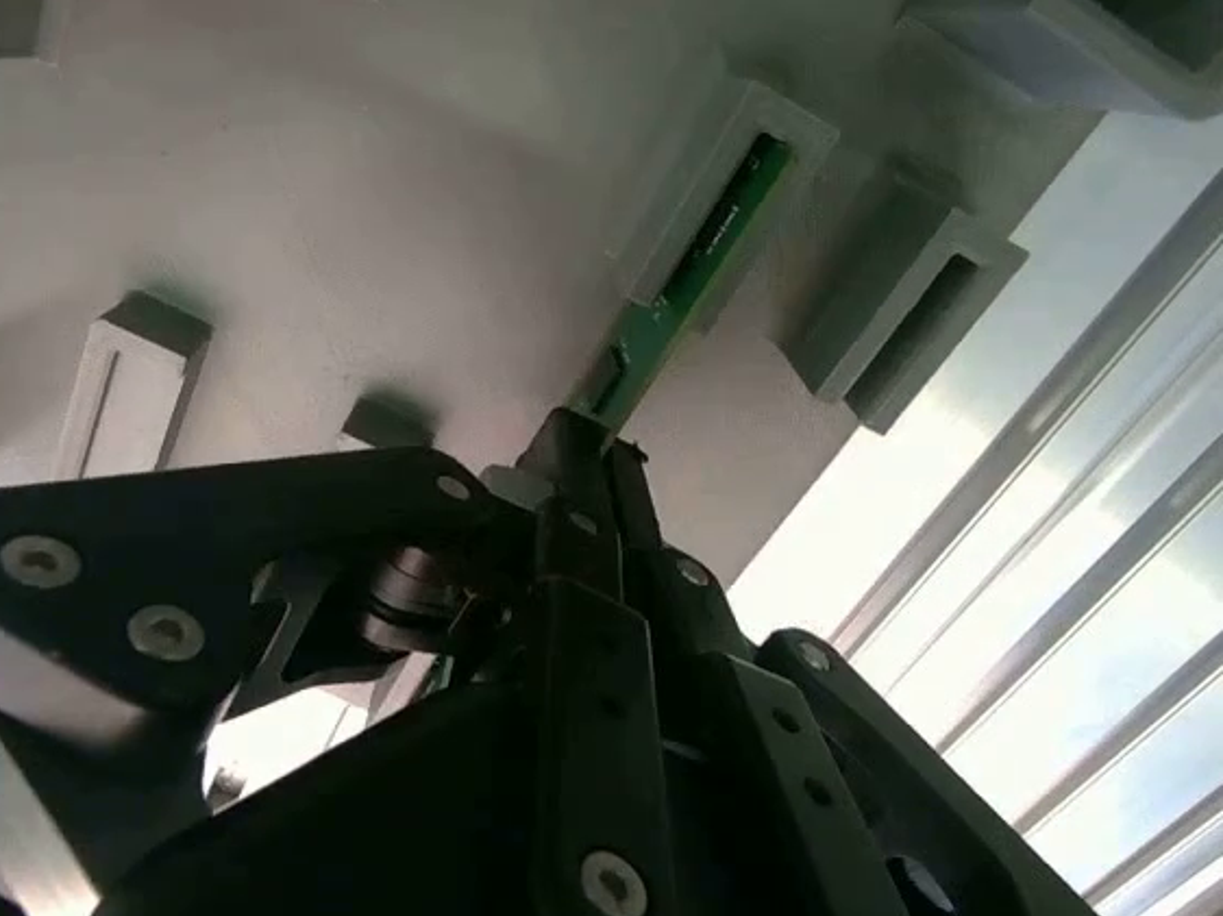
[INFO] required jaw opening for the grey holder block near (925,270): 3.4 cm
